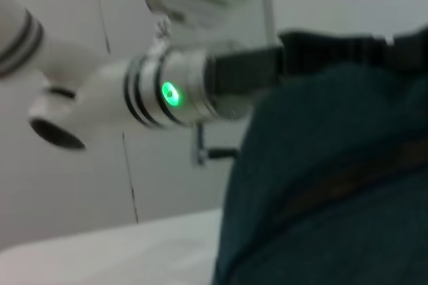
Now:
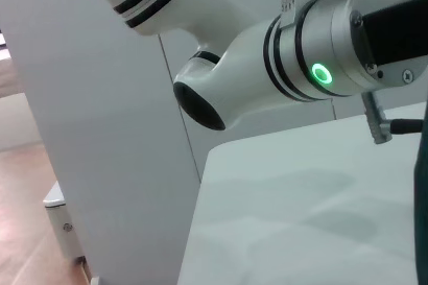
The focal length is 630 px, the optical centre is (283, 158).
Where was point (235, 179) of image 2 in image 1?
[24, 284]
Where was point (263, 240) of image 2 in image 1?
out of view
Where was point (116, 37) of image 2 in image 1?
out of view
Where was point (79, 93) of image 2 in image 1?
out of view
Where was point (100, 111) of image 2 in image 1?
out of view
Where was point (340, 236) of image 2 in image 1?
out of view
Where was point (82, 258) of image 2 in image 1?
out of view
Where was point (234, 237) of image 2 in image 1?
out of view
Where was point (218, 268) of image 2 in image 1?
out of view
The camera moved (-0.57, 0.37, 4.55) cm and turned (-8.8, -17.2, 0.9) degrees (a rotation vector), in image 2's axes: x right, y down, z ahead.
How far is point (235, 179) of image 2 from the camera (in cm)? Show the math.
Match in image 1: (24, 284)
Lens distortion: small
With the camera's turn undone = (24, 284) rotated by (8.8, 17.2, -0.9) degrees = (230, 182)
Disparity in x = 230 - 235 = -5 px, too small to triangulate
Depth ≈ 63.6 cm
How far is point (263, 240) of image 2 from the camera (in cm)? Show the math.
Match in image 1: out of view, so can't triangulate
Depth ≈ 50.1 cm
